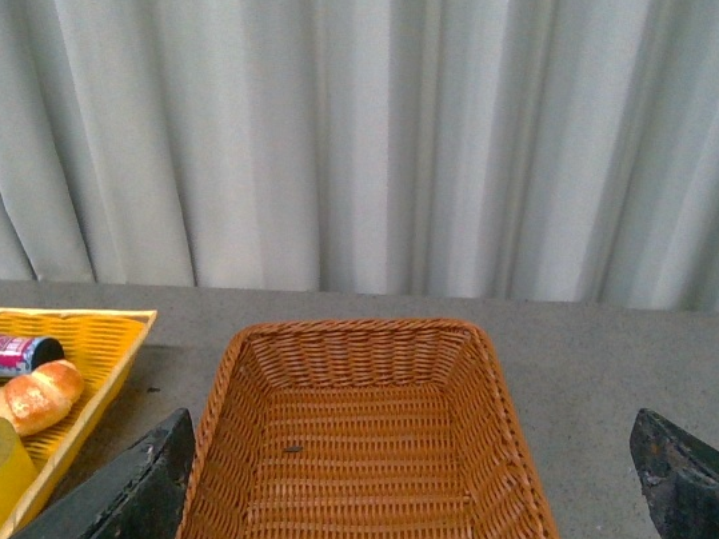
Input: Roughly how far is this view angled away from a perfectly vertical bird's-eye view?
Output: 64 deg
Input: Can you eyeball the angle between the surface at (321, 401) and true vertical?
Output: 88 deg
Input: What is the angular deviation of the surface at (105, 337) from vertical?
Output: 23 deg
